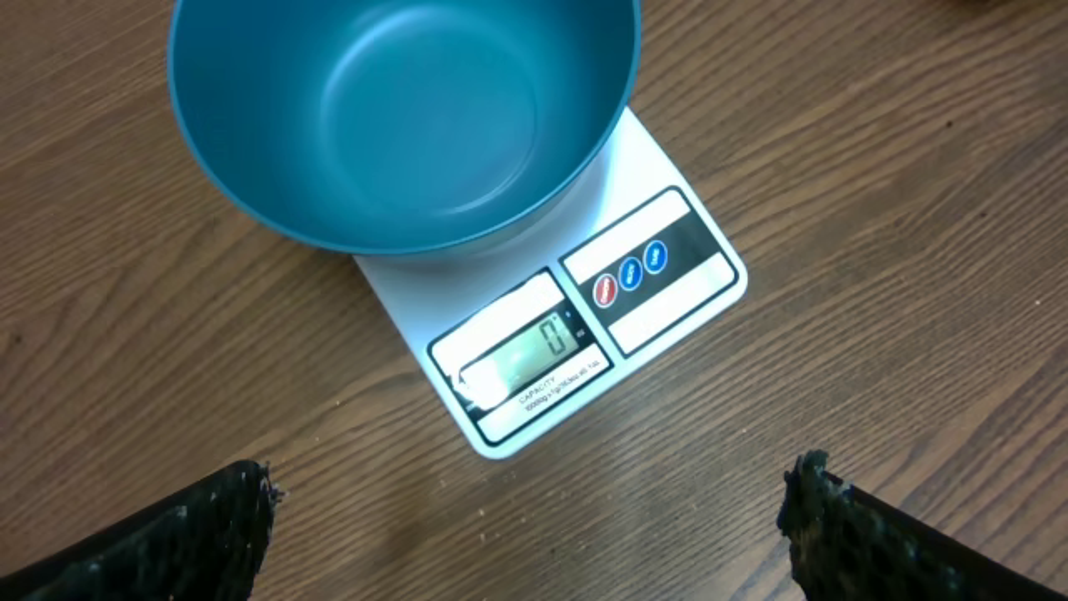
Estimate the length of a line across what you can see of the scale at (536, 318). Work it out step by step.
Actual size ~ 15.1 cm
Edge pixels: (421, 364), (693, 191)
Apparent size = sqrt((693 - 421)**2 + (364 - 191)**2) = 322 px
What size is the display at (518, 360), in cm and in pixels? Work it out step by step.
Actual size ~ 5.4 cm
Edge pixels: (466, 396), (566, 329)
Apparent size = sqrt((566 - 466)**2 + (396 - 329)**2) = 120 px
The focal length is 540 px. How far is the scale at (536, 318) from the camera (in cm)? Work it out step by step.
Depth = focal length * actual size / apparent size = 540 * 15.1 / 322 = 25.3 cm
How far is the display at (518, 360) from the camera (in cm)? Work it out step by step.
Depth = focal length * actual size / apparent size = 540 * 5.4 / 120 = 24.3 cm
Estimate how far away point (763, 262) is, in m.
0.271
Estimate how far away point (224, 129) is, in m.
0.199
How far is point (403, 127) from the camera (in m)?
0.250
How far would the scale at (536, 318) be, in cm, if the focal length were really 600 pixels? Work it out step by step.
Depth = focal length * actual size / apparent size = 600 * 15.1 / 322 = 28.1 cm
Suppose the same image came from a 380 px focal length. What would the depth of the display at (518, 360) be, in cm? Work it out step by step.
Depth = focal length * actual size / apparent size = 380 * 5.4 / 120 = 17.1 cm
